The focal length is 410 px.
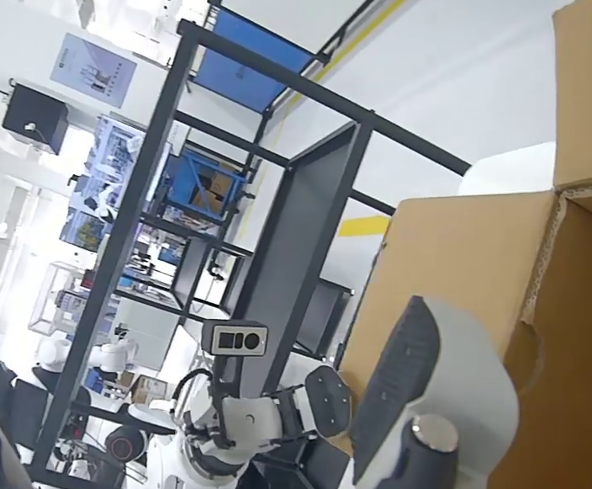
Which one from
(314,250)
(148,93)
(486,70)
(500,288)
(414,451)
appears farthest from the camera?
(148,93)

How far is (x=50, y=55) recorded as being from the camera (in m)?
2.937

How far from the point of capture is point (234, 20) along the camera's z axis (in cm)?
287.6

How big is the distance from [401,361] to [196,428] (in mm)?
307

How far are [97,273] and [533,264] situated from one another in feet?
1.840

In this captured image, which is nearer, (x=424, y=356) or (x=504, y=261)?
(x=424, y=356)

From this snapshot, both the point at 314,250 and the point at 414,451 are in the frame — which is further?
the point at 314,250

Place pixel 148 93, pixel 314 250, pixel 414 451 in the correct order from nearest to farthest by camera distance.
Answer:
pixel 414 451 → pixel 314 250 → pixel 148 93

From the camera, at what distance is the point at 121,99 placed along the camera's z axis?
3.161 m

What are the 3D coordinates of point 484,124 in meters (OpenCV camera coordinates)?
(0.616, -0.386, 1.510)

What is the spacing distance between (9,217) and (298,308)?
17.062 ft

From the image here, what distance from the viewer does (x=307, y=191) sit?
87.4cm

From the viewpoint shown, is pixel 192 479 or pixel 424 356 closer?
pixel 424 356

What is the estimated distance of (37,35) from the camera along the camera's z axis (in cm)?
289.9

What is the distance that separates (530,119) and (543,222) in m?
1.210

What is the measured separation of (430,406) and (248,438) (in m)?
0.290

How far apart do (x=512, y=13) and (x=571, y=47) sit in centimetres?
155.6

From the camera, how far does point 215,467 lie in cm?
36.8

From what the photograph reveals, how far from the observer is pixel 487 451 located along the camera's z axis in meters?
0.080

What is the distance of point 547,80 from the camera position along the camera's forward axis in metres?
1.345

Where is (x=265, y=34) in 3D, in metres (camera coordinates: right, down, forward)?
(-0.227, -1.448, 2.946)

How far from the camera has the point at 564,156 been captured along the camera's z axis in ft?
0.992

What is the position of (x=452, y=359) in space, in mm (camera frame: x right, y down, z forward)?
(30, 23, 84)
